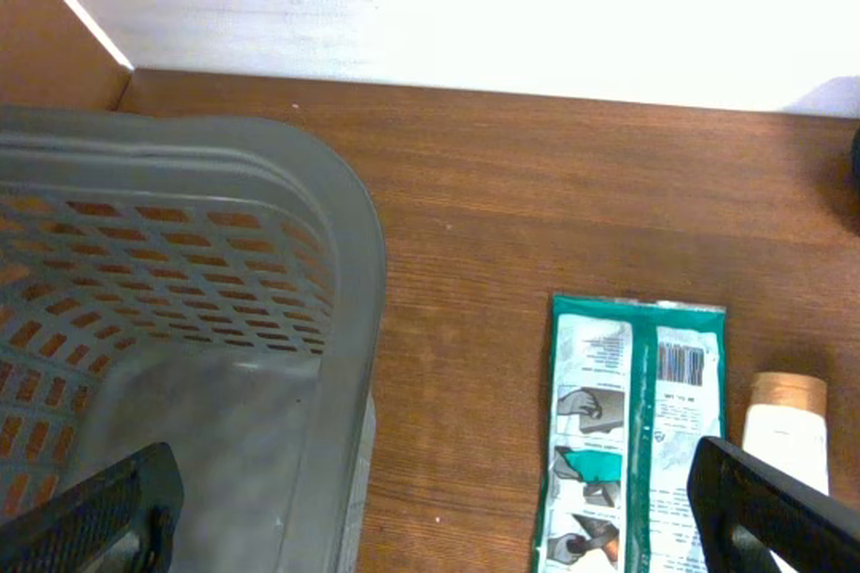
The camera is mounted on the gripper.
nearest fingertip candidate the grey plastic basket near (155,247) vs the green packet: grey plastic basket
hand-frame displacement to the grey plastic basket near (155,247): 147 mm to the left; 26 mm down; 178 mm forward
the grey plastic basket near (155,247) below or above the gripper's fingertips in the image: above
